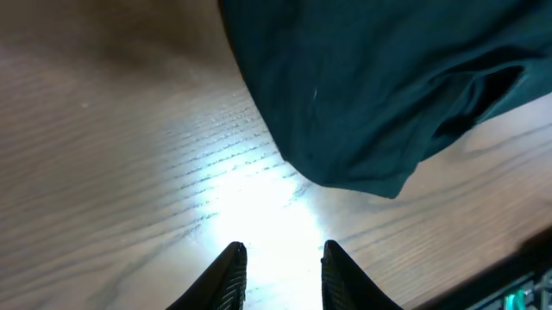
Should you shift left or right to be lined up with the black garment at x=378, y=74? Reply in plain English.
To reach the black garment at x=378, y=74, the hand has to go right.
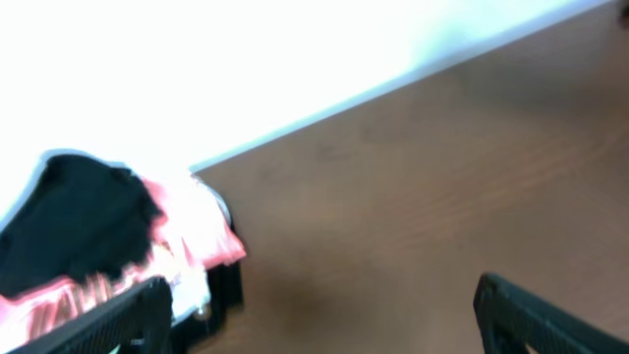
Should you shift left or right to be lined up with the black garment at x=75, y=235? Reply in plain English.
To reach the black garment at x=75, y=235, the hand has to go left.
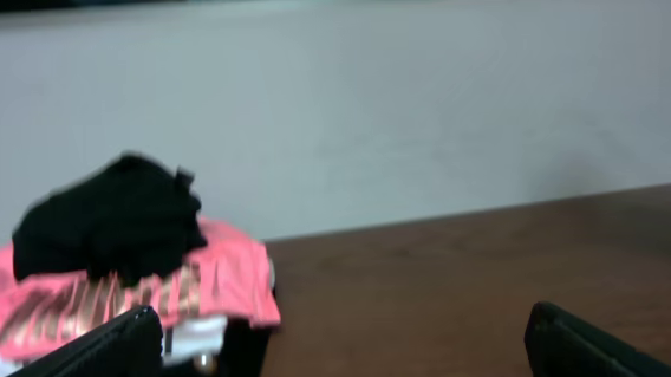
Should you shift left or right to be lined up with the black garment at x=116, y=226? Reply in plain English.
To reach the black garment at x=116, y=226, the hand has to go left.
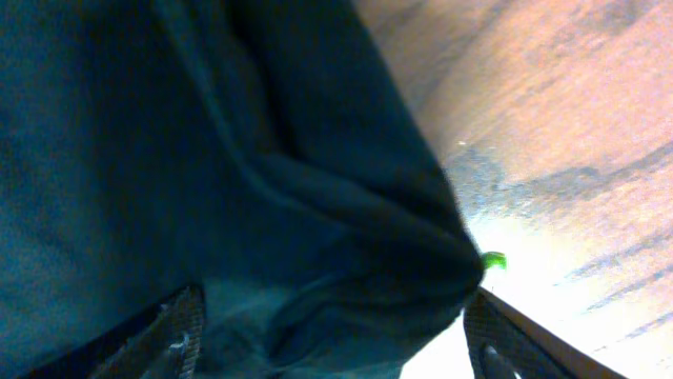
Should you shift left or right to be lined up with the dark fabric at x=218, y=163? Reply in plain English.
To reach the dark fabric at x=218, y=163, the hand has to go left.
